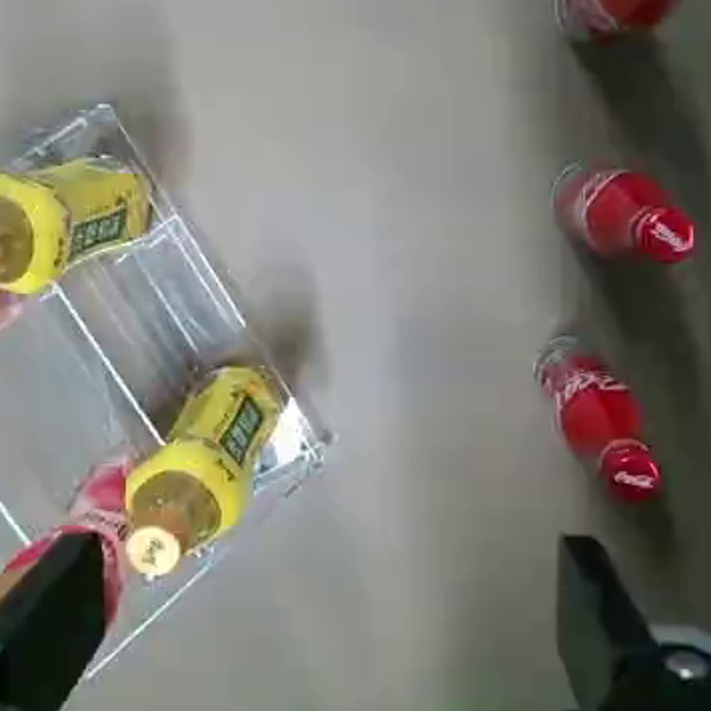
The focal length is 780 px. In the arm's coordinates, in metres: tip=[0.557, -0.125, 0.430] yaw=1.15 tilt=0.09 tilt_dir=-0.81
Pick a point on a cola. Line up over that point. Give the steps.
Cola: pixel (624, 206)
Going straight down, the gripper lands at: (394, 245)
Offset right in the picture ≈ 0.131 m
Offset up in the picture ≈ 0.040 m
Picture right, in the arm's axes = (cos(yaw), sin(yaw)) = (cos(1.15), sin(1.15)) = (0.408, 0.913)
Picture up, in the arm's axes = (-sin(yaw), cos(yaw)) = (-0.913, 0.408)
Move = offset right · picture right + offset up · picture up = 0.131 · (0.408, 0.913) + 0.040 · (-0.913, 0.408) = (0.017, 0.136) m
New position = tip + move = (0.557, -0.125) + (0.017, 0.136) = (0.574, 0.011) m
Distance to move = √(0.017² + 0.136²) = 0.137 m
Lined up before the move (within 0.02 m)? 0.137 ≥ 0.02, so no
